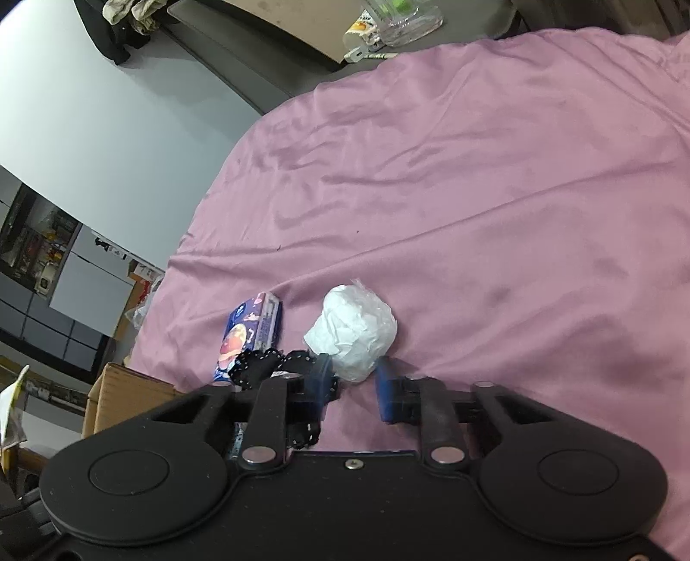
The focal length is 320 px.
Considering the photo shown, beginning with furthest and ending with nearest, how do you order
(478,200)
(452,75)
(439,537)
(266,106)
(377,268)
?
1. (266,106)
2. (452,75)
3. (377,268)
4. (478,200)
5. (439,537)

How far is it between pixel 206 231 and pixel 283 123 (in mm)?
191

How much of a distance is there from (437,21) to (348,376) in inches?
20.51

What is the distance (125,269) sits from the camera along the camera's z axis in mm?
2043

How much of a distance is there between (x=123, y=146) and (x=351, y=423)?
144.9 cm

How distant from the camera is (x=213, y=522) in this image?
0.04 meters

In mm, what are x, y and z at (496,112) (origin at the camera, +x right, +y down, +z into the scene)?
(95, -116, 178)

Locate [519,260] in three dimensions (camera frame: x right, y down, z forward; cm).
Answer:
(7.5, -1.1, 13.3)

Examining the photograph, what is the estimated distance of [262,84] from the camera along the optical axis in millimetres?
1193

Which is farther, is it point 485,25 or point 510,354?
point 485,25

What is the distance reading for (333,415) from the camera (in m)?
0.16

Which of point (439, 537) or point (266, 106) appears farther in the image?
point (266, 106)

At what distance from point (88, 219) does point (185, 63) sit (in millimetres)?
821

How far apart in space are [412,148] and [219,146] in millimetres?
1404

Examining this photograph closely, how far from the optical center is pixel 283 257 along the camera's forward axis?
0.26 metres

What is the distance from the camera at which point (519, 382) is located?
11.2cm

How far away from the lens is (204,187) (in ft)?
4.35

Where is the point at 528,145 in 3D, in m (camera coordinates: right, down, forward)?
(0.101, -0.081, 0.155)

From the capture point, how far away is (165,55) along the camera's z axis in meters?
0.98

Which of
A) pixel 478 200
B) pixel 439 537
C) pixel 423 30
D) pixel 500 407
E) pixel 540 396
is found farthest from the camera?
pixel 423 30

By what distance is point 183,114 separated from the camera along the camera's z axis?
1152 millimetres

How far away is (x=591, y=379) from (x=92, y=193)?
1.52 m

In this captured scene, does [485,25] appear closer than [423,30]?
Yes
